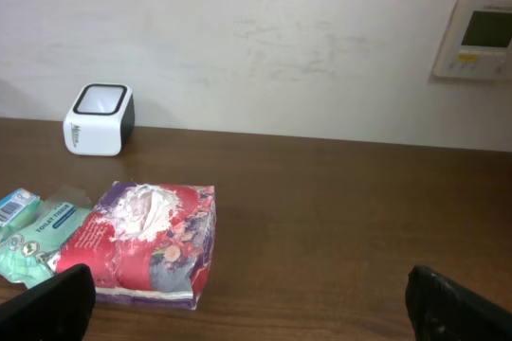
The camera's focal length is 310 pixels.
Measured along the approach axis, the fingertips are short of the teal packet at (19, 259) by 13 centimeters.
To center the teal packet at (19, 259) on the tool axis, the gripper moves 19 centimeters to the left and 11 centimeters down.
